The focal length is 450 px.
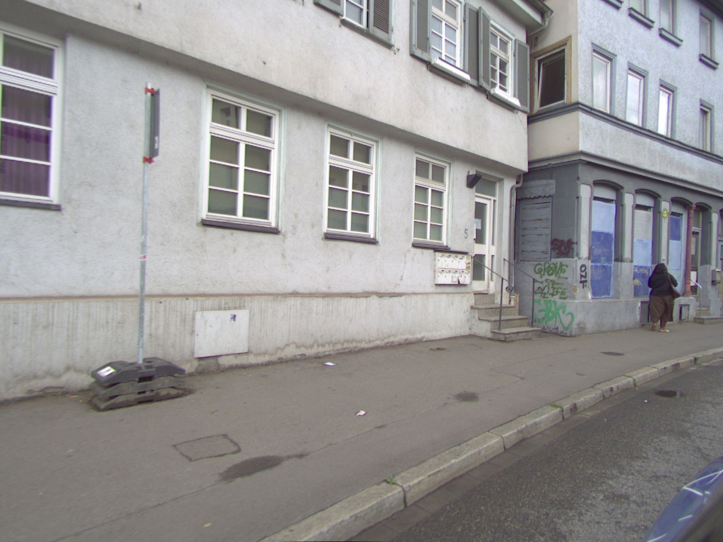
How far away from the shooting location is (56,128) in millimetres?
4358

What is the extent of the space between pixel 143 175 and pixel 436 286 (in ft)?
18.2

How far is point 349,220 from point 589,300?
20.6ft

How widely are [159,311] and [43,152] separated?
1.99m

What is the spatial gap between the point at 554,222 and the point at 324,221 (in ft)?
21.3

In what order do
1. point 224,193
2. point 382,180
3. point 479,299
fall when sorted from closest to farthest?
point 224,193 < point 382,180 < point 479,299

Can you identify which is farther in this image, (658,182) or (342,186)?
(658,182)

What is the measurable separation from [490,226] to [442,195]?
1840 millimetres

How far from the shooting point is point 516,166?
404 inches

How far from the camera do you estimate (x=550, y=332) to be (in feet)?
34.1

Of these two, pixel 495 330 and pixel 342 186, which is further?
pixel 495 330

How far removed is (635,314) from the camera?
37.5 ft

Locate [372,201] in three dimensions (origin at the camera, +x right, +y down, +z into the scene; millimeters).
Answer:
(179, -1131, 7566)

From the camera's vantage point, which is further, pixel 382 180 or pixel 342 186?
pixel 382 180

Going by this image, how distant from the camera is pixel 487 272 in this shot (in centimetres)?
1025

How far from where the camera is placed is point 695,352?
870 cm

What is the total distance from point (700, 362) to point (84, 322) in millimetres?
9765

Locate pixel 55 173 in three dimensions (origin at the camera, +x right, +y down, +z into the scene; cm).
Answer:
(-310, -95, 437)

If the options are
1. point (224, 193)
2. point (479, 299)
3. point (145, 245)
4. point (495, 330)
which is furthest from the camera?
point (479, 299)

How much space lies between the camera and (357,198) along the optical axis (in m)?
7.44

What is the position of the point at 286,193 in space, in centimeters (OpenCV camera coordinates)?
(-106, -106, 626)

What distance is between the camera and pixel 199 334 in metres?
5.23

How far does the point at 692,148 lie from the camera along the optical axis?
1314 centimetres
